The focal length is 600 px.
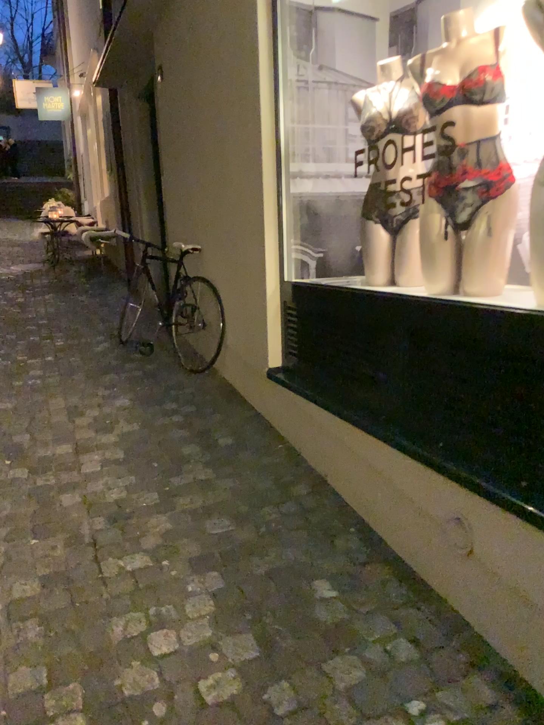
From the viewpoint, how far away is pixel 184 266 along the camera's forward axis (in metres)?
4.54

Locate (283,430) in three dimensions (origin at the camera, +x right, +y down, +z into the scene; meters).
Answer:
(0.06, 0.39, 3.05)

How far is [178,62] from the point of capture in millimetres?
4465

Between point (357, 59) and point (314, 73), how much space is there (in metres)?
0.23

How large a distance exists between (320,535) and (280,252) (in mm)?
1446

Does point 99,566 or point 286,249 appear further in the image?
point 286,249

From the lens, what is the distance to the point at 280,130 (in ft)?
9.63

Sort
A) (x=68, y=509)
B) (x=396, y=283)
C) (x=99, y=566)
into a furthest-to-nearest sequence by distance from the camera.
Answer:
(x=396, y=283) → (x=68, y=509) → (x=99, y=566)

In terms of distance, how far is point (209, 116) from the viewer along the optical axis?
3793mm

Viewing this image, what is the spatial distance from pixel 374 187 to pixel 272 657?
188 centimetres

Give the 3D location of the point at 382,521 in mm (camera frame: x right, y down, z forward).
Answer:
(406, 606, 2182)

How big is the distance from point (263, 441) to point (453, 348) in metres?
1.42

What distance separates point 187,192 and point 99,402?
1757 mm

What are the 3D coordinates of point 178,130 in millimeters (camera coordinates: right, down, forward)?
(-703, -1710, 4570)

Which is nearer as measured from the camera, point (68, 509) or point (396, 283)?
point (68, 509)

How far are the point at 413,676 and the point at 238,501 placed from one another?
1067 mm

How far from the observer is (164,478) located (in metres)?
2.70

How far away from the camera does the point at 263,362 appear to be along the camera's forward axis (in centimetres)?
331

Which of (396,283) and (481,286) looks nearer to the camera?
(481,286)

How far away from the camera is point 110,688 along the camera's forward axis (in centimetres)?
160

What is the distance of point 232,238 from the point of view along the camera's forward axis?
3.51 meters

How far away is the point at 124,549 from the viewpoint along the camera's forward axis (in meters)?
2.18

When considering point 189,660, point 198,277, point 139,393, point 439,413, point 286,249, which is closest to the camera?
point 189,660
